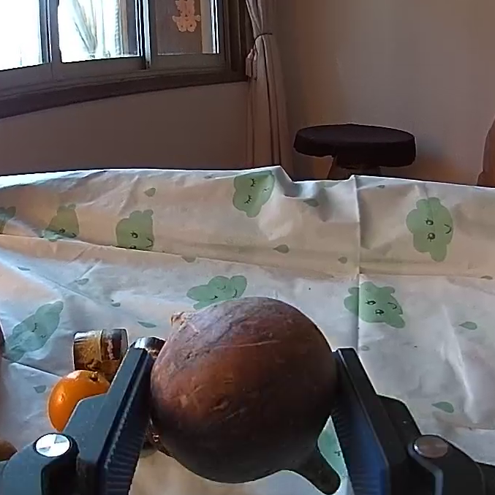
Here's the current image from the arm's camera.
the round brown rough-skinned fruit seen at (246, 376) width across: 4.2 centimeters.
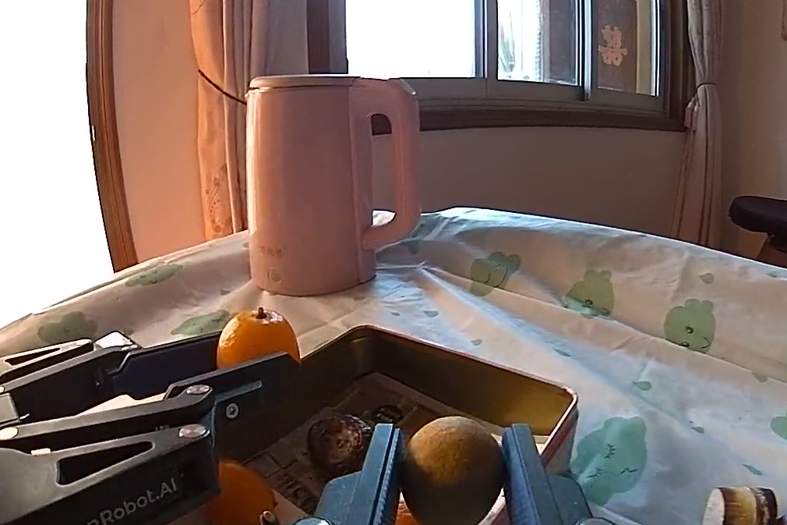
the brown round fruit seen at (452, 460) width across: 2.7 centimeters.
